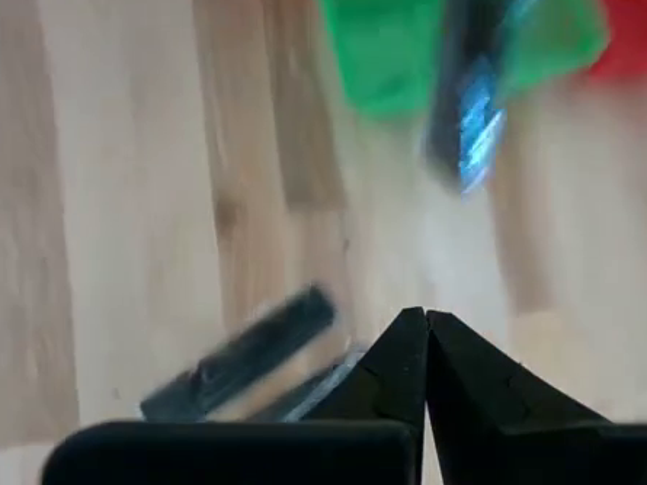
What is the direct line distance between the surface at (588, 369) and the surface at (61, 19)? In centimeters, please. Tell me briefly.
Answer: The Euclidean distance from the surface at (588, 369) to the surface at (61, 19) measures 40.1 cm.
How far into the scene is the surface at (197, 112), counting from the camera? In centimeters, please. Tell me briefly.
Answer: Seen from the camera, the surface at (197, 112) lies at a depth of 30.8 cm.
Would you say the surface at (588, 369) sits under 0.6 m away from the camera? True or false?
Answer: true
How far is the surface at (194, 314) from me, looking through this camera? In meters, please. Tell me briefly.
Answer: The depth of the surface at (194, 314) is 0.293 m.
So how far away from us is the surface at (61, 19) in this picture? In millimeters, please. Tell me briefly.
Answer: The z-distance from the camera to the surface at (61, 19) is 316 mm.
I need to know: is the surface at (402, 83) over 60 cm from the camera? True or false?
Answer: false
